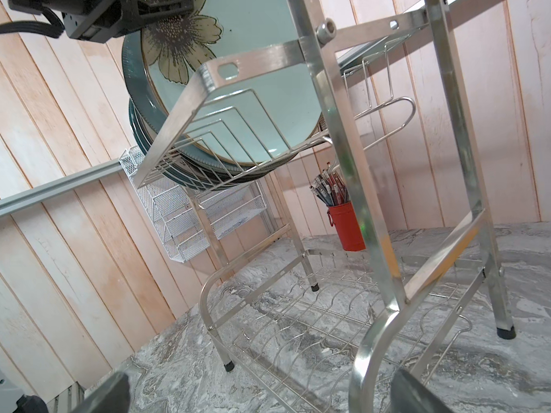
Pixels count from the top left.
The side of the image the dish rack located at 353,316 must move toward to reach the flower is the left.
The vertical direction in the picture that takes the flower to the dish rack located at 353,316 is down.
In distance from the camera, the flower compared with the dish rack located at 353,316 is closer.
